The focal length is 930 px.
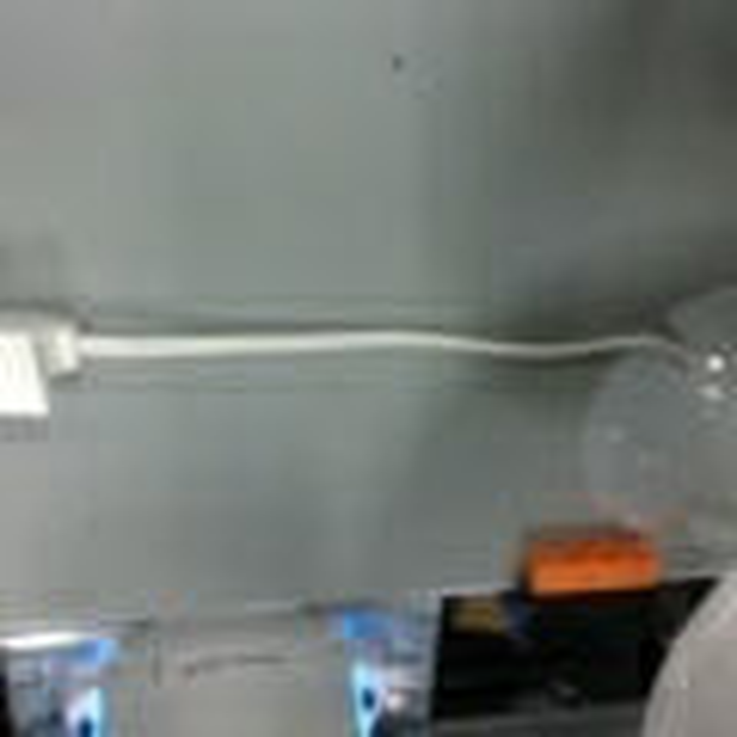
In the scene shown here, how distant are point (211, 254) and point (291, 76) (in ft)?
0.217

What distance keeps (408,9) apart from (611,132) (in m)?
0.084

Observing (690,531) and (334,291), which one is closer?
(334,291)

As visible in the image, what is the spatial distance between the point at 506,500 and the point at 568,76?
0.568 ft

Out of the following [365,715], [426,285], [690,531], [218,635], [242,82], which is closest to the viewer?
[242,82]

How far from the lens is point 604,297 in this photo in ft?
1.184

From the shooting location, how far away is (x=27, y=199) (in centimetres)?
30.7

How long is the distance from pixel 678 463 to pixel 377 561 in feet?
0.437

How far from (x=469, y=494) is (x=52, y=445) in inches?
6.56

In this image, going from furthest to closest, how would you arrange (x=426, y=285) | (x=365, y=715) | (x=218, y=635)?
(x=365, y=715) > (x=218, y=635) > (x=426, y=285)

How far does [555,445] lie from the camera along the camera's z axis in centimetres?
38.9

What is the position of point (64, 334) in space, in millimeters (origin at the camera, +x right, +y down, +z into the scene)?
(-113, -21, 316)

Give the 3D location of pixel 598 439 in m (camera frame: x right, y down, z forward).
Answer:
(0.083, 0.017, 0.389)

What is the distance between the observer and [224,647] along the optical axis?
50.3 centimetres

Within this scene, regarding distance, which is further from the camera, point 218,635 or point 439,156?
point 218,635

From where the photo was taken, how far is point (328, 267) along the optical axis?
0.336 metres

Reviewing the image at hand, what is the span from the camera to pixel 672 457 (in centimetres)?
38.5

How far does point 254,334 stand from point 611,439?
154mm

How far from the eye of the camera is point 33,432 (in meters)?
0.345

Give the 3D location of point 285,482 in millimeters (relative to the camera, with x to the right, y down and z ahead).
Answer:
(-46, 34, 373)

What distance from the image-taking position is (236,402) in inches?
13.94

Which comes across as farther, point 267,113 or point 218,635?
point 218,635

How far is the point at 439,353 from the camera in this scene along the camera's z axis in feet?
1.184
